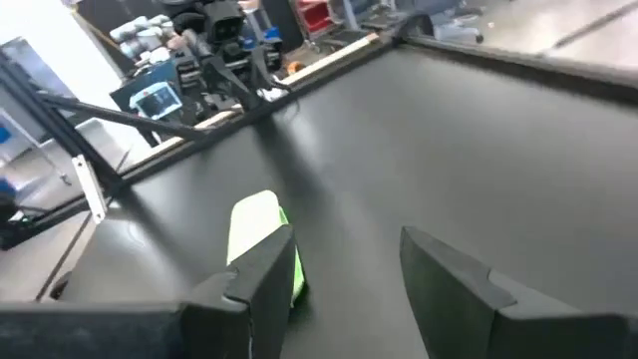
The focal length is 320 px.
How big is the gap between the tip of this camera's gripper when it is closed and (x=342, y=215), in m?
0.260

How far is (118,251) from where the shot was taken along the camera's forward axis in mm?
508

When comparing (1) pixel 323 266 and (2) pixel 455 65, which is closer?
(1) pixel 323 266

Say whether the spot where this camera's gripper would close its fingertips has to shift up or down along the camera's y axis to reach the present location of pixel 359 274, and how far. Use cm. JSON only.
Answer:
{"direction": "down", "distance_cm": 6.7}

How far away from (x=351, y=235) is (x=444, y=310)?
265 mm

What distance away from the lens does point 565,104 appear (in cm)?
36.9

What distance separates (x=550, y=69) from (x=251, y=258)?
0.499 m

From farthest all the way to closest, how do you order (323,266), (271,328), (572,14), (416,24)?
(572,14) > (416,24) > (323,266) > (271,328)

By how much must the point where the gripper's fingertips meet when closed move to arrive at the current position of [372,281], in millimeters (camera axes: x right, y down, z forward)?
(36, 70, 176)

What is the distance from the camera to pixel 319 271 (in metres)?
0.318

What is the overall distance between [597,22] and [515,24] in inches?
25.17

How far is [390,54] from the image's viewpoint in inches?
28.92

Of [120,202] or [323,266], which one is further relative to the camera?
[120,202]

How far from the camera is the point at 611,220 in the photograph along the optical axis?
0.800 ft

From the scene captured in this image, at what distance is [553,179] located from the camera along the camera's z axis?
29.4cm

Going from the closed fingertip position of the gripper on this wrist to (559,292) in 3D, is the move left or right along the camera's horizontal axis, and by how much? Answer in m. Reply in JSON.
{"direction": "right", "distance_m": 0.154}

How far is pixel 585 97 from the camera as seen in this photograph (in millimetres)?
365

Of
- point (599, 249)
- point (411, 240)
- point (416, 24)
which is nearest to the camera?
point (411, 240)

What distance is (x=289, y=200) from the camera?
433 millimetres

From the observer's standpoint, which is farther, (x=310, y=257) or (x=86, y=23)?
(x=86, y=23)

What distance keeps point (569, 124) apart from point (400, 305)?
27.3 cm

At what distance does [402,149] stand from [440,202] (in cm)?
11.9

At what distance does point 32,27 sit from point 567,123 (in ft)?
15.450

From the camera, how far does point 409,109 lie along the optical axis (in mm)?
503

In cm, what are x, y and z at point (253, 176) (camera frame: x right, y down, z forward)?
(-10.7, -0.9, 53.0)

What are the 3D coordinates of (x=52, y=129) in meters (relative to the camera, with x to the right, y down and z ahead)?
(-0.500, -0.098, 0.599)

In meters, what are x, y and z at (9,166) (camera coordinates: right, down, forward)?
(-3.389, -0.166, 3.499)
